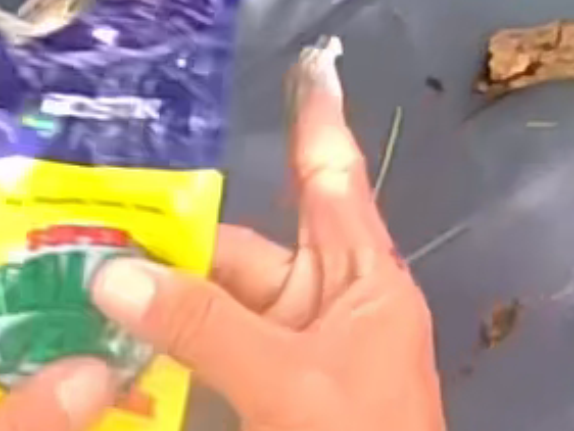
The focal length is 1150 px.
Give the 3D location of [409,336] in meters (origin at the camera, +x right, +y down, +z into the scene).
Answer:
(0.033, 0.033, 0.315)

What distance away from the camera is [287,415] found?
0.952 feet

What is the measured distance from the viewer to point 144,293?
0.302m

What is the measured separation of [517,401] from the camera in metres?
0.515

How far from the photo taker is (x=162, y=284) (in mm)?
303

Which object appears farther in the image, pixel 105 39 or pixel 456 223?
pixel 456 223

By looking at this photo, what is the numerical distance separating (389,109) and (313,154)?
170 millimetres

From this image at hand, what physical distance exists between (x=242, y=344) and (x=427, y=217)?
0.750 ft

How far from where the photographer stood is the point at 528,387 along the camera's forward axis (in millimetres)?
515

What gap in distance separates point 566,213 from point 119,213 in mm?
264

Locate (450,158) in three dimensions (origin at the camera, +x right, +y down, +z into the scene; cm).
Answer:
(7.1, -2.5, 50.6)

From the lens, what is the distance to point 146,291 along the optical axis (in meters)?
0.303

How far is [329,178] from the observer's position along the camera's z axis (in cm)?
33.4

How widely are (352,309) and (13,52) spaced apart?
0.111 m

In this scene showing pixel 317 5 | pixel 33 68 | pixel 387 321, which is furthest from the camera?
pixel 317 5

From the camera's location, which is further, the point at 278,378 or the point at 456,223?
the point at 456,223

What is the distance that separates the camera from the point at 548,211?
1.670ft

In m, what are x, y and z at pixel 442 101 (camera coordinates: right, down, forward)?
(0.067, -0.050, 0.503)

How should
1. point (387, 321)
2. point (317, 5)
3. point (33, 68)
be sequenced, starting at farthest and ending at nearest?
1. point (317, 5)
2. point (387, 321)
3. point (33, 68)

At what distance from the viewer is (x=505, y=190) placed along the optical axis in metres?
0.508

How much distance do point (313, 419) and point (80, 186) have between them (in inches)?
3.34

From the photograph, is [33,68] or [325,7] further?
[325,7]

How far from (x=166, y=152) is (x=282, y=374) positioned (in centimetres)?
6.5
